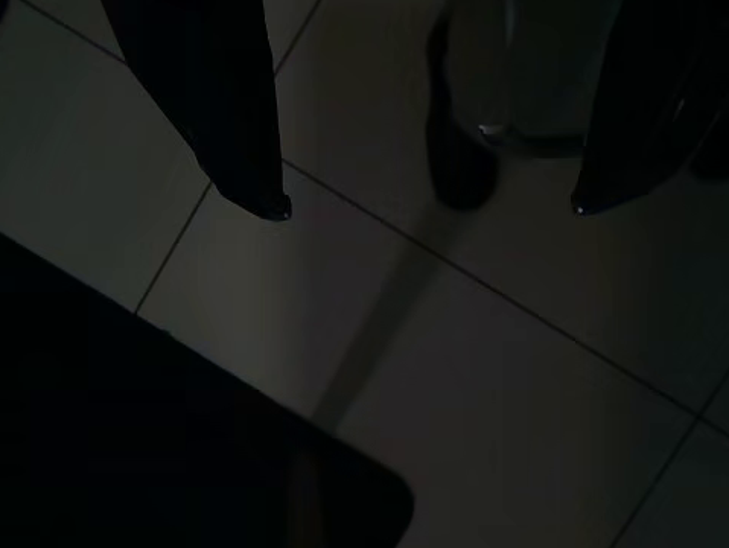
How far does the camera sit from the point at (233, 299)?
A: 48.0 cm
B: 68.3 cm
B
How far is the point at (248, 311) from me, looking through this camera?
A: 36.1 cm
B: 68.3 cm
B
Please report the distance between the lens and the point at (334, 282).
A: 96.0 cm
B: 67.1 cm
B
Compute the norm of the vector from the point at (460, 320) to the point at (334, 282).
A: 5.6 cm
B: 9.0 cm
C: 23.5 cm
D: 14.6 cm
D
Report the depth value at the point at (460, 320).
A: 66.4 cm
B: 93.9 cm
A
